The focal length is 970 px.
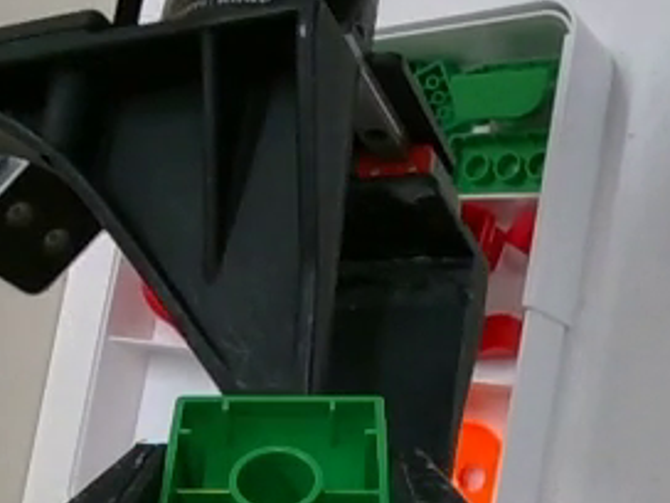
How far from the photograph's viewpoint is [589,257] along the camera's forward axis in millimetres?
425

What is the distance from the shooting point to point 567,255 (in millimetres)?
413

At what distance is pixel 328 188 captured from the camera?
0.606 ft

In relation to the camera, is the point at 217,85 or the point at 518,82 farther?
the point at 518,82

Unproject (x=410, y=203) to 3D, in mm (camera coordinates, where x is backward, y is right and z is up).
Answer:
(-259, 20, 12)

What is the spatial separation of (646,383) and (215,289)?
261 mm

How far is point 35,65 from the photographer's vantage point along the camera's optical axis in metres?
0.21

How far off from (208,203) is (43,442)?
0.48 metres

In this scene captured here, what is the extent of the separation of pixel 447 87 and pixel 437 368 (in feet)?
0.79

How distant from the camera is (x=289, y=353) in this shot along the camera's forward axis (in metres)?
0.17

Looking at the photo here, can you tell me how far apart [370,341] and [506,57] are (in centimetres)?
24.0

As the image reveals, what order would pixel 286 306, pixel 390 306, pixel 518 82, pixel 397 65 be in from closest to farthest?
pixel 286 306 < pixel 397 65 < pixel 390 306 < pixel 518 82

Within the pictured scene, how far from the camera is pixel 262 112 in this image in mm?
199

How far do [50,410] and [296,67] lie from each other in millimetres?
488

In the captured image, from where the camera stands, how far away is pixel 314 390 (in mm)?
172

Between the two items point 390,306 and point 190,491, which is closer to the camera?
point 190,491

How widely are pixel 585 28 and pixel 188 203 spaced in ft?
0.91

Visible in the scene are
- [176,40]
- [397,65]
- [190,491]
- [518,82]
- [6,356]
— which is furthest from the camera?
[6,356]

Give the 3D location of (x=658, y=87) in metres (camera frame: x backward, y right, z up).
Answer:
(-0.431, 0.140, 0.070)

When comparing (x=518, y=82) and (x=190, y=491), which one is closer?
(x=190, y=491)

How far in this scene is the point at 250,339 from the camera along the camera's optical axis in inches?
7.00

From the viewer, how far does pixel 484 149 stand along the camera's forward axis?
1.505ft

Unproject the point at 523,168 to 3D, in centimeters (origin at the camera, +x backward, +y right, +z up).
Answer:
(-44.1, 8.4, 3.6)
